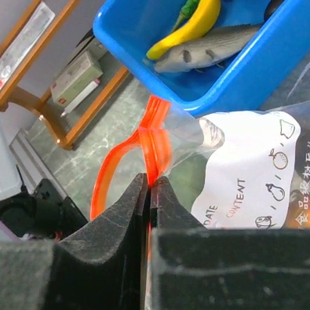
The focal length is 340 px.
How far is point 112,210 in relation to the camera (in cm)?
10.7

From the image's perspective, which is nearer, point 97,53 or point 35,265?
point 35,265

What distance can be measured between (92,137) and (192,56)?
260mm

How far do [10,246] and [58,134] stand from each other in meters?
0.660

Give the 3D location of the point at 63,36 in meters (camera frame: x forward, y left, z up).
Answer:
(0.698, 0.189, 0.245)

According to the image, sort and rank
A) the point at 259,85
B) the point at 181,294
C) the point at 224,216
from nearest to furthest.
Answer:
the point at 181,294, the point at 224,216, the point at 259,85

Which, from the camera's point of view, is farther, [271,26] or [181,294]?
[271,26]

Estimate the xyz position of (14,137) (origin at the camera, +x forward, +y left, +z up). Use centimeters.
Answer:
(82.9, 33.8, 4.2)

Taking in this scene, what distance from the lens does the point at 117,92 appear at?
652mm

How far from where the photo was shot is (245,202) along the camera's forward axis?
0.137 m

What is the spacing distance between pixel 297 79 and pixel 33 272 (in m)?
0.467

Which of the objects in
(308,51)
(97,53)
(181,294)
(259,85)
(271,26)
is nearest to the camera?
(181,294)

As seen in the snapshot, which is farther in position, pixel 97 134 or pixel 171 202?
pixel 97 134

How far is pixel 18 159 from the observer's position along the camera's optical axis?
30.93 inches

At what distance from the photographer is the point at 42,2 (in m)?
0.613

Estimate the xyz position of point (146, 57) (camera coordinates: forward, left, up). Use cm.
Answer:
(59.0, 1.5, 17.0)

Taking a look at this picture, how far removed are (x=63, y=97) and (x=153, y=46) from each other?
0.718 ft

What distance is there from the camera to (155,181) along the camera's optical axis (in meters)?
0.129

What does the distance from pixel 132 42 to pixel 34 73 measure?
0.825 feet

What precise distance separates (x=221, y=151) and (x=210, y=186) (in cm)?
1.6

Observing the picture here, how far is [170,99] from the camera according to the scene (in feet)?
1.277

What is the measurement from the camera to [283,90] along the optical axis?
446 millimetres

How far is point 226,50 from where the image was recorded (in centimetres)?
49.0
